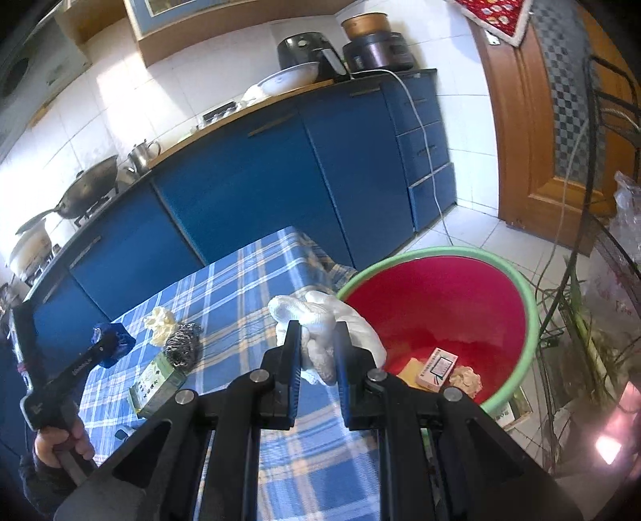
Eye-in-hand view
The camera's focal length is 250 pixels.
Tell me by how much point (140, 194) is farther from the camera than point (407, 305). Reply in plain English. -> Relative to the camera, point (140, 194) is deeper than point (407, 305) by 144 millimeters.
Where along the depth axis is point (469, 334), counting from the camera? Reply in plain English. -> The camera depth at point (469, 334) is 342 millimeters.
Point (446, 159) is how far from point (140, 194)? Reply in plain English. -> As the crow flies, point (140, 194) to point (446, 159) is 1330 millimeters.
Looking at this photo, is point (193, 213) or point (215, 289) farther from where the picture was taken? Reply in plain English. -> Measured from the camera, the farther of point (193, 213) and point (215, 289) is point (193, 213).
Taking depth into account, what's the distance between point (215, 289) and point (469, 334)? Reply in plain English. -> A string stretched from point (215, 289) to point (469, 334) would measure 433 millimeters.
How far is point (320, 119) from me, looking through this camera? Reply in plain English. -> The picture puts point (320, 119) at a depth of 685 millimeters.
